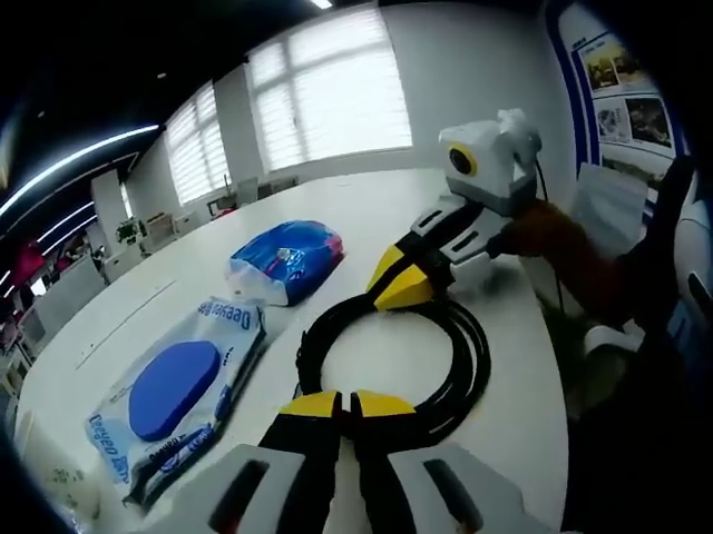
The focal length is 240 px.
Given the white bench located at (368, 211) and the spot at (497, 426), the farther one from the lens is the white bench located at (368, 211).
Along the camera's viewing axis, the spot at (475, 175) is 0.147 meters out.
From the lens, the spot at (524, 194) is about 0.140 meters away.
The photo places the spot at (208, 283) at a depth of 0.330 meters.
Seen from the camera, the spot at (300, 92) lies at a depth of 1.845 meters.
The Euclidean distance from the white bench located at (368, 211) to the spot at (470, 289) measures 0.359 meters.
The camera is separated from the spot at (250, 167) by 2.489 meters.
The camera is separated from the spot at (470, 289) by 0.209 meters.
